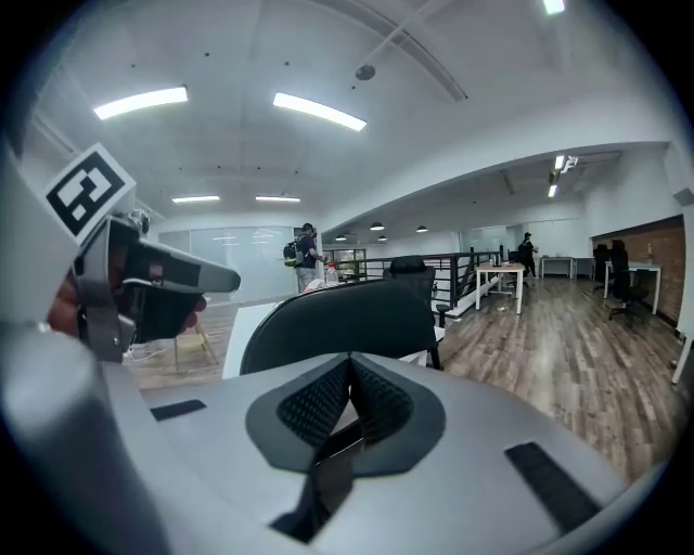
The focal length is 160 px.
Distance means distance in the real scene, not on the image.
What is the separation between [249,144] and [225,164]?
1.140m

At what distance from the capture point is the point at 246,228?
190.27 inches

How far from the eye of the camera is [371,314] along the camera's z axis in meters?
0.313

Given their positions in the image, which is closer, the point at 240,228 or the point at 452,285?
the point at 452,285

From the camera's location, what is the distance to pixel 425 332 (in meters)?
0.382

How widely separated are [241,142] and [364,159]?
299.0 centimetres

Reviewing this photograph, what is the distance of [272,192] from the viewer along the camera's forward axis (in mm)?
5099

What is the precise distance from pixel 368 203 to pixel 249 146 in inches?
125.47

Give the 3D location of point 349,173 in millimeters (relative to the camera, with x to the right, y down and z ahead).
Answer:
(-35, -2858, 4317)

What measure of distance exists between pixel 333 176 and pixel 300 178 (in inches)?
40.45

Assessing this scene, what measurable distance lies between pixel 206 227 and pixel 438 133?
6.521 m

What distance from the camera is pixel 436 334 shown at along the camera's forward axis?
474mm

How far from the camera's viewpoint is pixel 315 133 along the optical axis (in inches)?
111.68

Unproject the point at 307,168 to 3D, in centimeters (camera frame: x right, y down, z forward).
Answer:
(-125.4, -300.7, 417.9)

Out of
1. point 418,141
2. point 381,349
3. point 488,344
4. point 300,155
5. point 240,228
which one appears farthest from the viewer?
point 240,228

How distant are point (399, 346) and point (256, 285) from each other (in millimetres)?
5739

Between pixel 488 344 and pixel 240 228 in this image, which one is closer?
pixel 488 344

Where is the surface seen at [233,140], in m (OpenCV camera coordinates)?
(-2.566, -2.902, 2.531)

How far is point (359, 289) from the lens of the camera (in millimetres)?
312

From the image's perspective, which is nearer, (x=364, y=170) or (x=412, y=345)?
(x=412, y=345)

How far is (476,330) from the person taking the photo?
71.65 inches

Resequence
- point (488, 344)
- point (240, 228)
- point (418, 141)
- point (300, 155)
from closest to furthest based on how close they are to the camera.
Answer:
point (488, 344) → point (418, 141) → point (300, 155) → point (240, 228)

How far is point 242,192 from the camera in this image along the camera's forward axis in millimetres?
4650
